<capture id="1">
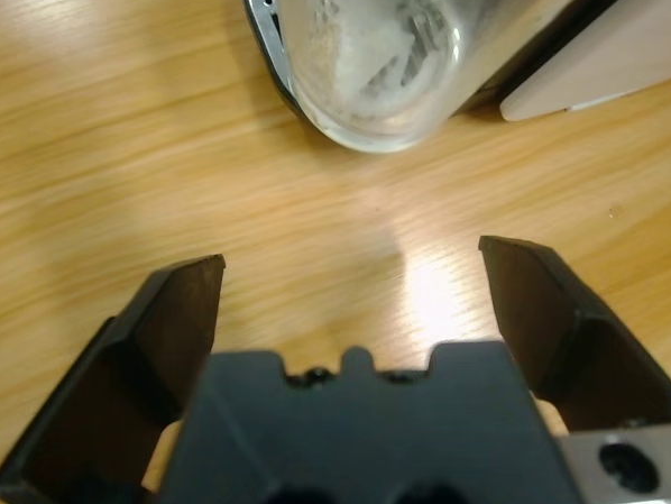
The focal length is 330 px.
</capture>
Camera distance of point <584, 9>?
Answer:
96 mm
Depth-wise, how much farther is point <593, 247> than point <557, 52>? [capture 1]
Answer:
52 mm
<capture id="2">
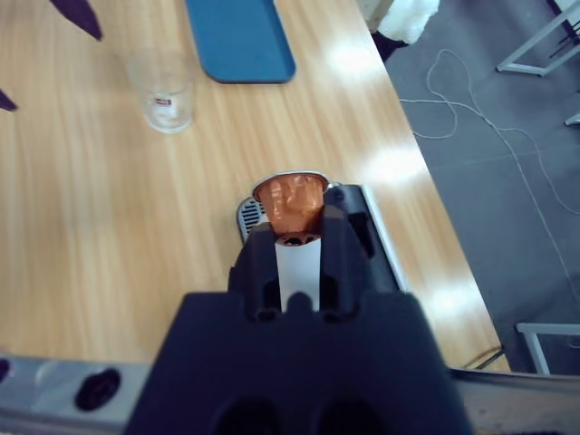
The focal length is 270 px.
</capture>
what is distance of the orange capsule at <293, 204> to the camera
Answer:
110 mm
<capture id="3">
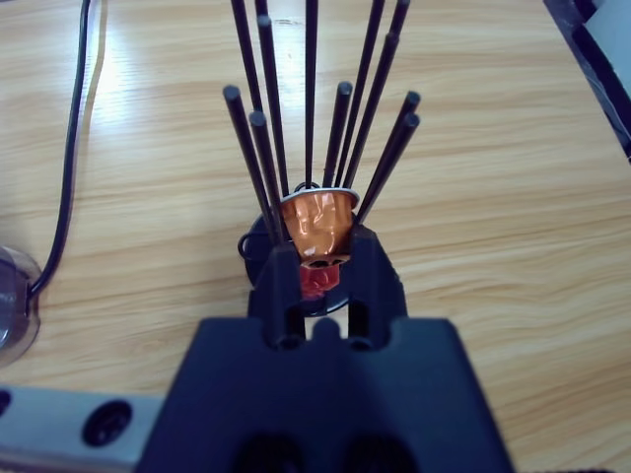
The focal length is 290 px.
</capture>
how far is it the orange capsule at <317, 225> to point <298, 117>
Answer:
230 mm
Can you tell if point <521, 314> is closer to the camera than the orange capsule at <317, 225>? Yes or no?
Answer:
no
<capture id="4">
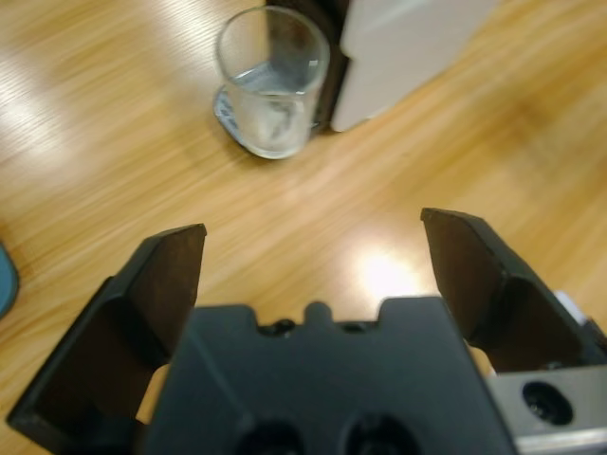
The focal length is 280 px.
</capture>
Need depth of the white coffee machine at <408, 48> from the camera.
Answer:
232 mm
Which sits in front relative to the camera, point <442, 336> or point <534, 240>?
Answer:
point <442, 336>
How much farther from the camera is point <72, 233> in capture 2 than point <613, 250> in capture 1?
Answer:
153 mm
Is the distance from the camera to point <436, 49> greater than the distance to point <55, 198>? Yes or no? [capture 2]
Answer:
yes
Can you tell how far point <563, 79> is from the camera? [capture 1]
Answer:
124 mm
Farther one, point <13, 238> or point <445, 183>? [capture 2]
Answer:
point <445, 183>
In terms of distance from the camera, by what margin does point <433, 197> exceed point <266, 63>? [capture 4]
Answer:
44 mm
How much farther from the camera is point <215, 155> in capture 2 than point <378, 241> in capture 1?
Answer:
254 mm
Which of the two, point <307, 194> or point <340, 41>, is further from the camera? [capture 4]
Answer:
point <307, 194>
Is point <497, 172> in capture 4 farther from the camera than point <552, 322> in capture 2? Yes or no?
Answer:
no
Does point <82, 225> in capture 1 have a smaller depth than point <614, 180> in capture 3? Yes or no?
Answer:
yes
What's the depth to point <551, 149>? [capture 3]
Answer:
328 mm
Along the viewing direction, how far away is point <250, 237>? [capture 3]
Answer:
251 mm
